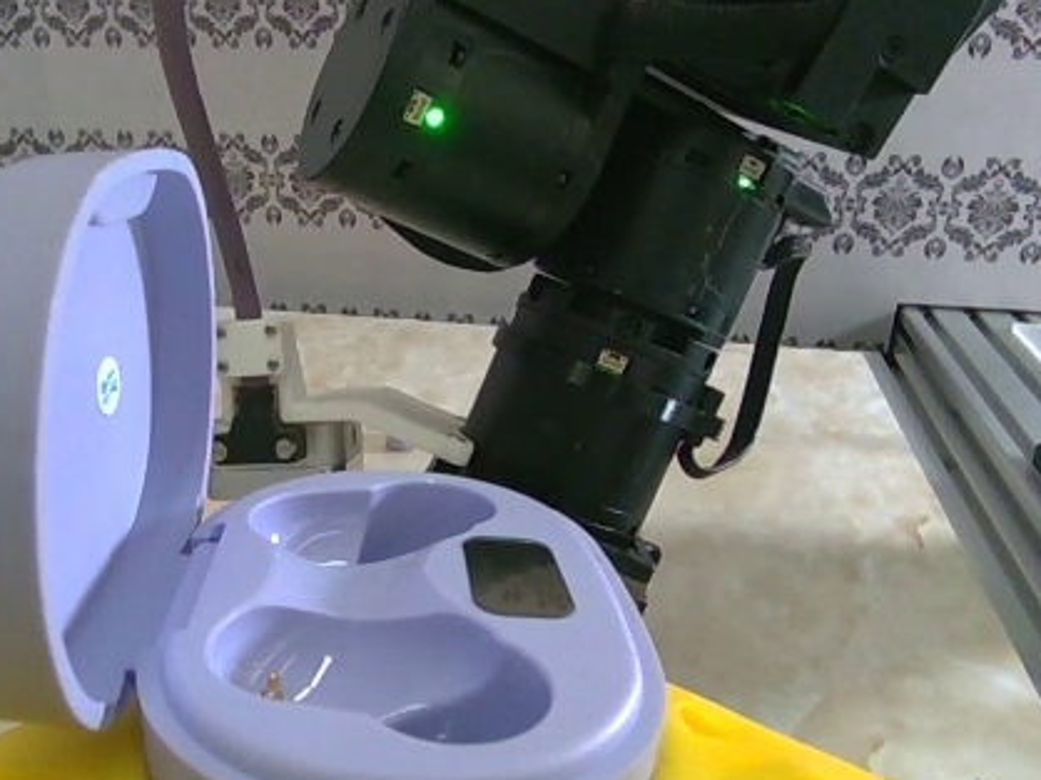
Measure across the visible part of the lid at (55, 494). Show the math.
Real size ≈ 3.8 cm
Edges: (45, 719), (72, 156)
Size in the image = sqrt((72 - 45)^2 + (719 - 156)^2) = 564 px
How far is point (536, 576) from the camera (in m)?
0.08
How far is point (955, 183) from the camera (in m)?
0.64
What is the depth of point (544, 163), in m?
0.23
